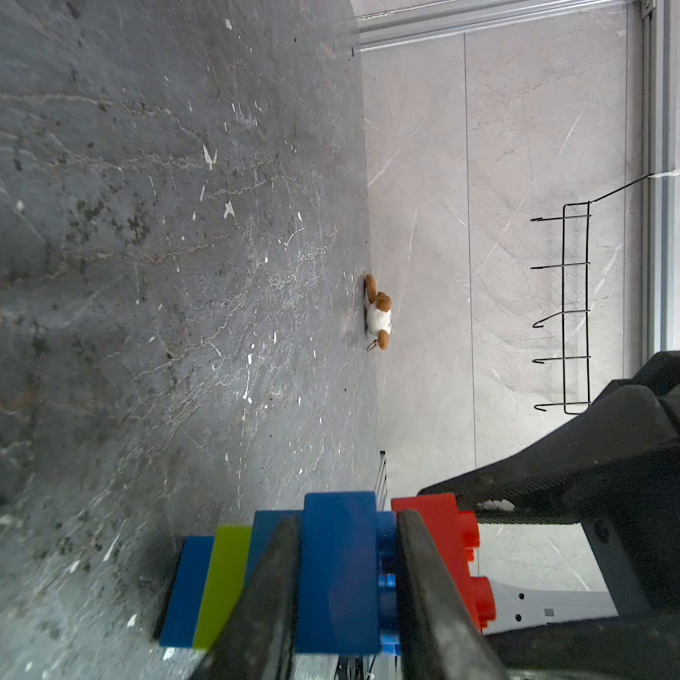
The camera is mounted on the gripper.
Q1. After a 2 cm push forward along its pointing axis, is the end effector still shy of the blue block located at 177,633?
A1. no

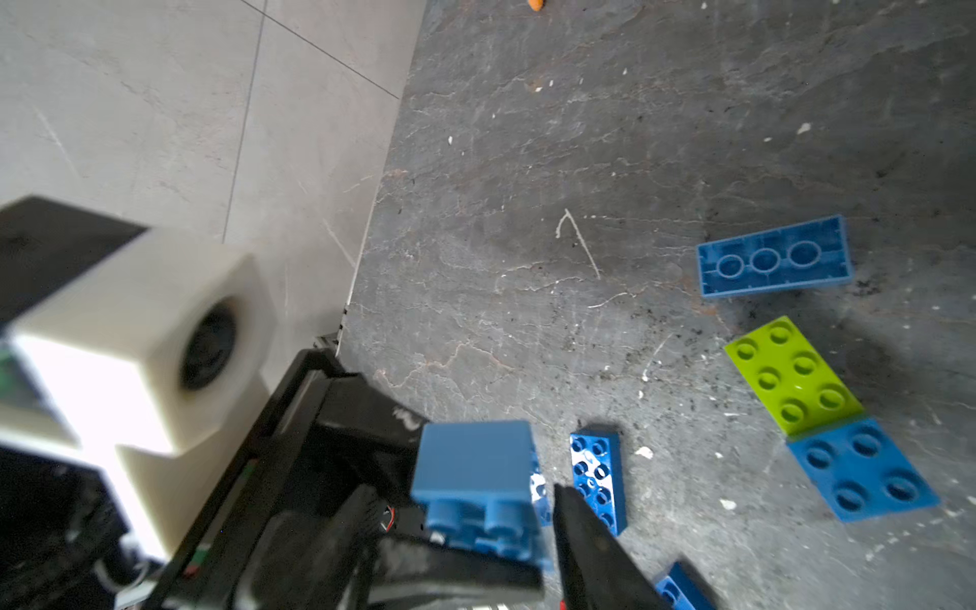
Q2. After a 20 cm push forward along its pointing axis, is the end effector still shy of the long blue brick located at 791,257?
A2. no

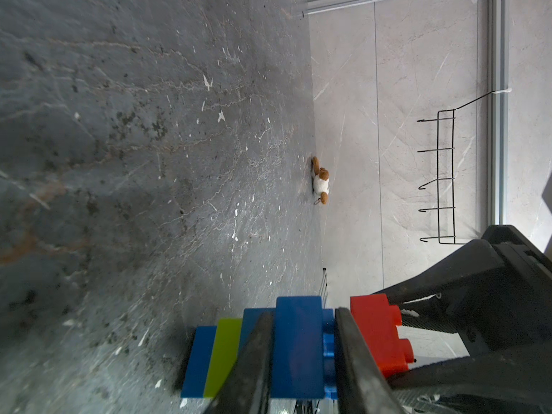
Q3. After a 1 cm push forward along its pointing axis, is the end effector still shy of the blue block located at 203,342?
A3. yes

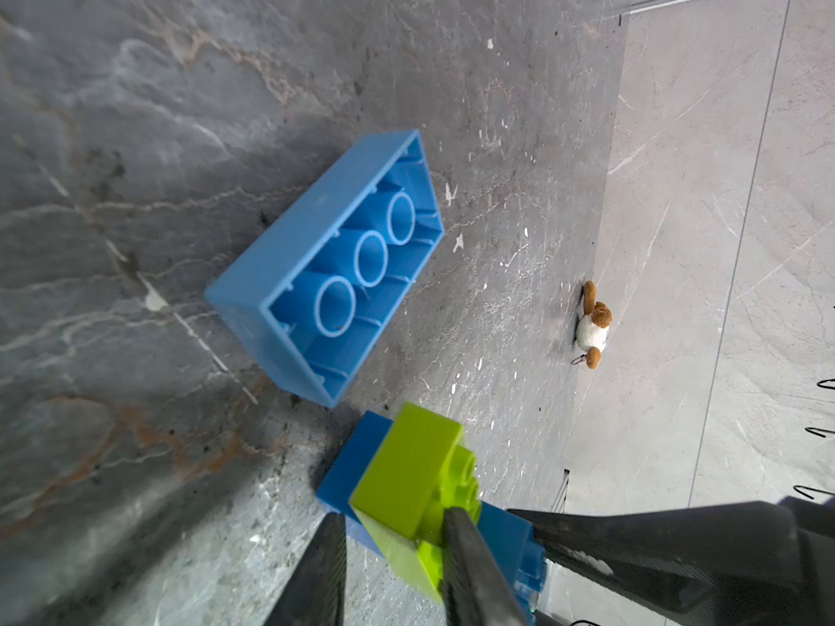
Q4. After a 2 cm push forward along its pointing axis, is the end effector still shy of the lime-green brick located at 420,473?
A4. no

